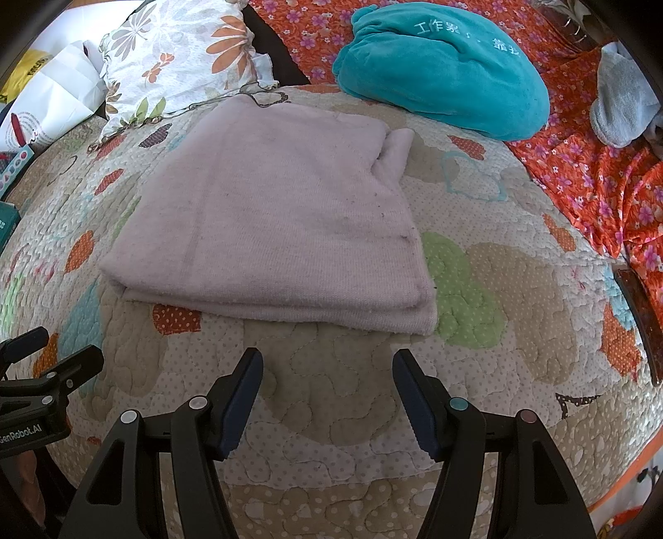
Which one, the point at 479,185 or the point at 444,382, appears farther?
the point at 479,185

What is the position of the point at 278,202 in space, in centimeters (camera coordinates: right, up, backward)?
(-3.0, 4.9, -14.6)

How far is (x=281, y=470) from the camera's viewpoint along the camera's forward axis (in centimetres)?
9.9

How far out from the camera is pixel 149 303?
0.146 meters

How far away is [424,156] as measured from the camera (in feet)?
0.825

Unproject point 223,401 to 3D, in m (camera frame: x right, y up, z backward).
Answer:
(-0.035, -0.039, -0.074)

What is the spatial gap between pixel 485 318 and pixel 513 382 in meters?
0.048

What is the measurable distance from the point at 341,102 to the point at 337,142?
0.216m

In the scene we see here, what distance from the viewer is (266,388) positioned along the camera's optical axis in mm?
121

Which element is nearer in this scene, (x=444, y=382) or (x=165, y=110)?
(x=444, y=382)

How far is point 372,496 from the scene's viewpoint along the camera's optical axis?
9.1 centimetres

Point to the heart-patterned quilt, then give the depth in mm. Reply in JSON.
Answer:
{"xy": [332, 394], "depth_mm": 121}

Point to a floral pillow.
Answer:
(178, 54)

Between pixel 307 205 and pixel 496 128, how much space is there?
35.5 cm

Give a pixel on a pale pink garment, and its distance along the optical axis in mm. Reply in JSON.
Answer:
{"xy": [274, 216], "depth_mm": 141}

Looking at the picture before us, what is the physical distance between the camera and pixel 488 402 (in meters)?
0.114

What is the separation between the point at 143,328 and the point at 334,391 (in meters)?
0.130

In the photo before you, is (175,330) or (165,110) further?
(165,110)

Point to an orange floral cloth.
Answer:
(580, 174)

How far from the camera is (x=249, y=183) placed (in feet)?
0.504

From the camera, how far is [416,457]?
10.2 cm
